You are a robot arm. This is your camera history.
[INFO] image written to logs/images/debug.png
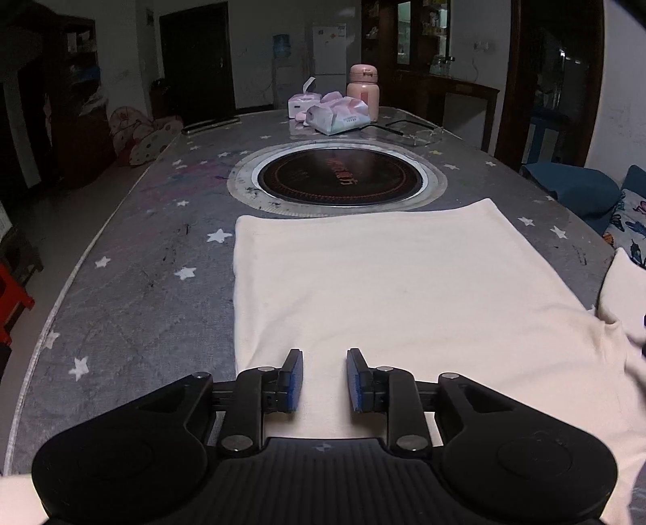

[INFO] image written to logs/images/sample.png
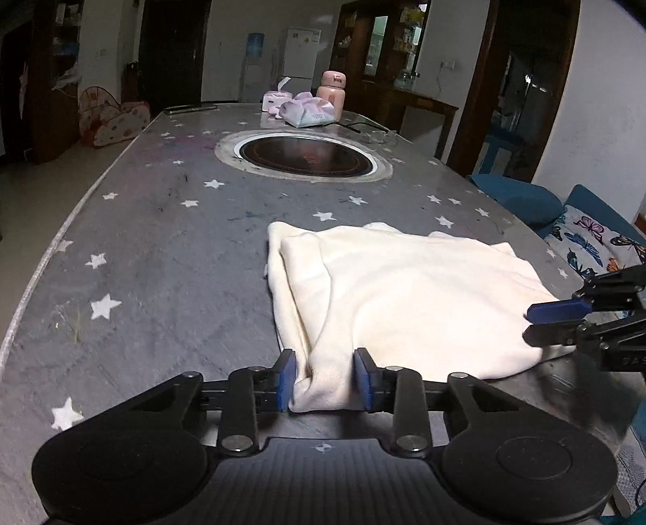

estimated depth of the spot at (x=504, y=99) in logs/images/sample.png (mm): 2653
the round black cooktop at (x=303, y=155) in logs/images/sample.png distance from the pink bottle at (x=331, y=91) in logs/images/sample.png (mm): 368
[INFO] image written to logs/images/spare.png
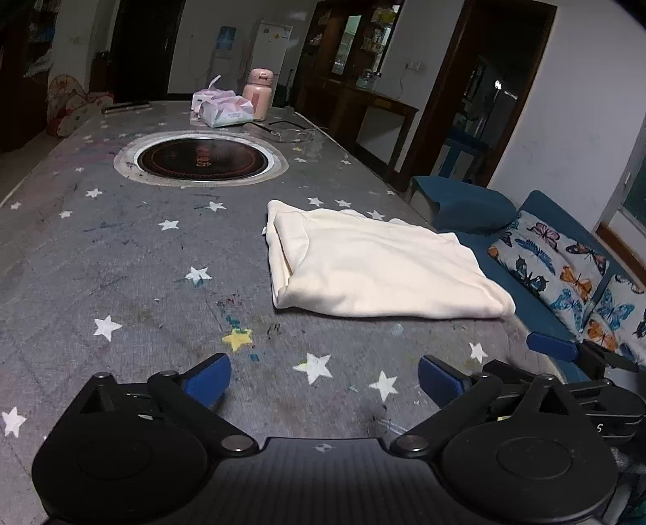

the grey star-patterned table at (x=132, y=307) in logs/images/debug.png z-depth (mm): 216
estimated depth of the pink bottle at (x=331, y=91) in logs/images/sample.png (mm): 700
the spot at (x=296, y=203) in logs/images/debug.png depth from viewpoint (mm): 339
